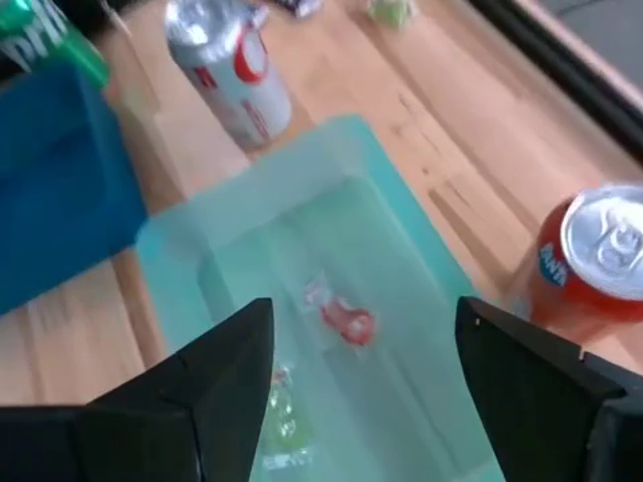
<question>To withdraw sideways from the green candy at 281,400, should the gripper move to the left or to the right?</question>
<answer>right</answer>
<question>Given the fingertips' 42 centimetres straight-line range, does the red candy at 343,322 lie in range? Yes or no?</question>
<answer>yes</answer>
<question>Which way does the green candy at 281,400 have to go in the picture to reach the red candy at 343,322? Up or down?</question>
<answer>up</answer>
